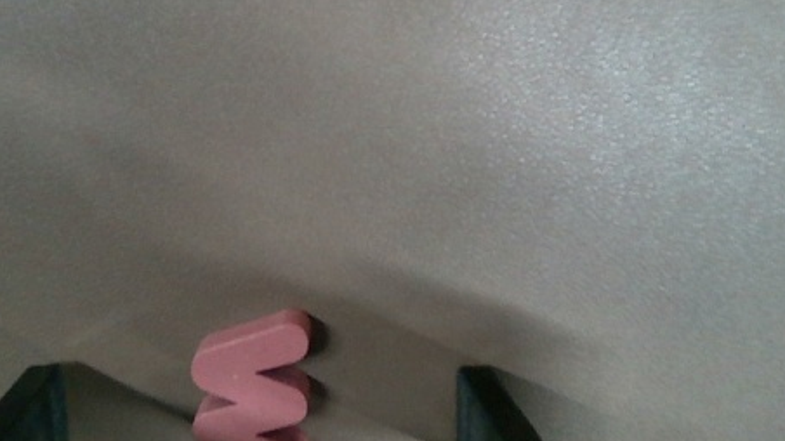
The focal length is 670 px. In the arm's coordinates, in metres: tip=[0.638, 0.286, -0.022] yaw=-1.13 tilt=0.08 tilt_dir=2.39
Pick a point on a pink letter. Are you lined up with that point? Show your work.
Pink letter: at (254, 391)
Going straight down, the gripper lands at: (263, 372)
Offset right in the image ≈ 0.002 m
Offset up in the image ≈ 0.010 m (measured in the arm's xy plane; from this camera angle, the point appears below the landing spot)
Image right, in the arm's axes = (cos(yaw), sin(yaw)) = (cos(-1.13), sin(-1.13)) = (0.427, -0.904)
Image up, in the arm's axes = (-sin(yaw), cos(yaw)) = (0.904, 0.427)
Move = offset right * image right + offset up * image up = 0.002 * (0.427, -0.904) + 0.010 * (0.904, 0.427) = (0.010, 0.002) m
Goal = tip + move = (0.638, 0.286) + (0.010, 0.002) = (0.648, 0.288) m
Length of the move = sqrt(0.010^2 + 0.002^2) = 0.010 m
Lined up (within 0.02 m)? 0.010 < 0.02, so yes
